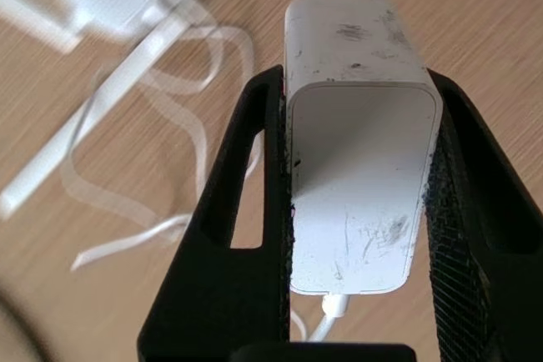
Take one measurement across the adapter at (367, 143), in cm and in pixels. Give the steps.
Actual size ≈ 2.9 cm
Edges: (288, 146), (435, 142)
Size in the image = √((435 - 288)² + (146 - 142)²) = 147 px
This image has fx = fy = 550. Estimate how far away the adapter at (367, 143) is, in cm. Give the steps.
Depth = focal length · actual size / size in the image = 550 · 2.9 / 147 = 10.9 cm
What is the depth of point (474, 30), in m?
0.344
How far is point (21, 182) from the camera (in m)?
0.364
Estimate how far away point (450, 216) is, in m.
0.094
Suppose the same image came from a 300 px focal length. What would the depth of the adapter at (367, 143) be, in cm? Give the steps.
Depth = focal length · actual size / size in the image = 300 · 2.9 / 147 = 5.9 cm
